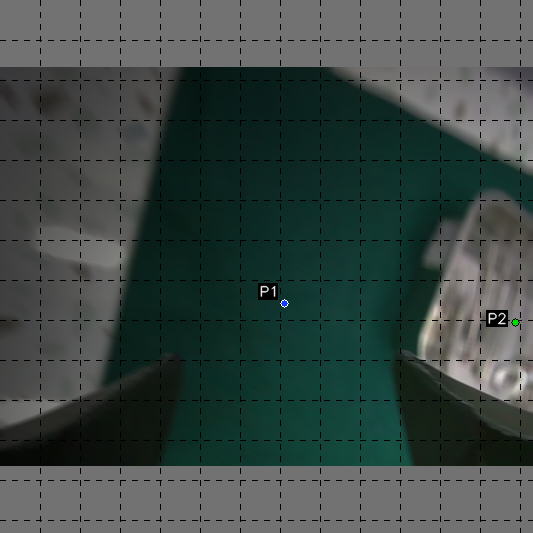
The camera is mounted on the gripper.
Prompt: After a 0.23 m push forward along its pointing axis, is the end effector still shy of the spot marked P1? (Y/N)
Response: N

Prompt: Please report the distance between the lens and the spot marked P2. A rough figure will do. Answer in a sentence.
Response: Relative to the camera, the spot marked P2 sits at a depth of 0.37 m.

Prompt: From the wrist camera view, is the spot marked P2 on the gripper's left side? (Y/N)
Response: N

